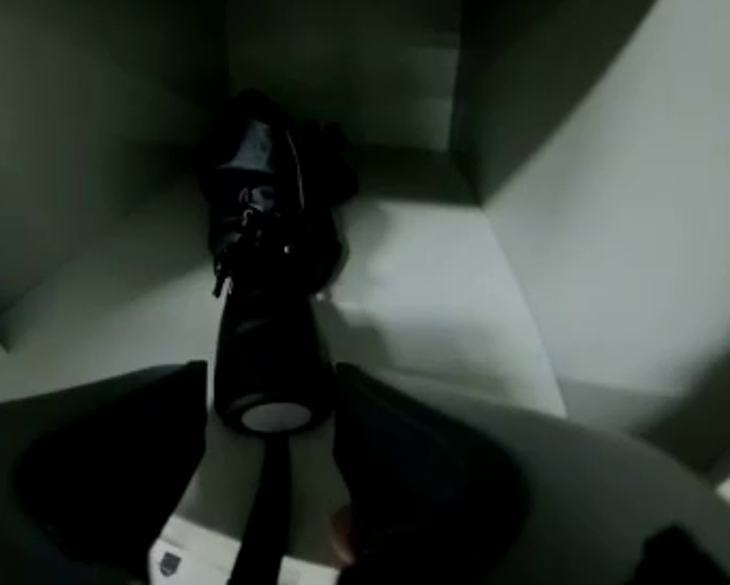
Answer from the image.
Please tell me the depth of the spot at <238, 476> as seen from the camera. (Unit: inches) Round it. 4 in
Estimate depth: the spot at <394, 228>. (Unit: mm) 239 mm
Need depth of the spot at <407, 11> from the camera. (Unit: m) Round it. 0.28 m
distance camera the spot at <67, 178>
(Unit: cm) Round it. 14 cm
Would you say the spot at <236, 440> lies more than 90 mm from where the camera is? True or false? true
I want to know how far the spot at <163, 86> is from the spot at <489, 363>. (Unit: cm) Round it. 32 cm
